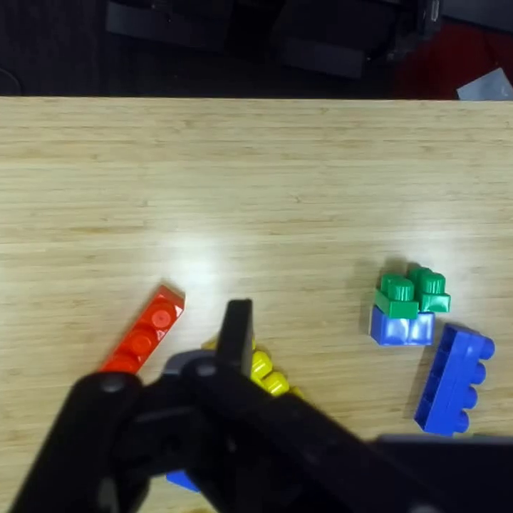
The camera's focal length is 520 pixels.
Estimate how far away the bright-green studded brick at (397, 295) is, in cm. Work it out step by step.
Actual size ≈ 4.5 cm
Edges: (396, 318), (398, 276)
Size in pixels = √((398 - 396)² + (318 - 276)²) = 42 px
Distance = focal length × actual size / size in pixels = 520 × 4.5 / 42 = 55.7 cm
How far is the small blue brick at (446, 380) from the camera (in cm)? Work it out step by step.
Actual size ≈ 5.8 cm
Edges: (429, 375), (476, 391)
Size in pixels = √((476 - 429)² + (391 - 375)²) = 50 px
Distance = focal length × actual size / size in pixels = 520 × 5.8 / 50 = 60.3 cm
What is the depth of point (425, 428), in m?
0.608
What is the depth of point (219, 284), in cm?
57.0
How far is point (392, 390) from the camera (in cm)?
63.1
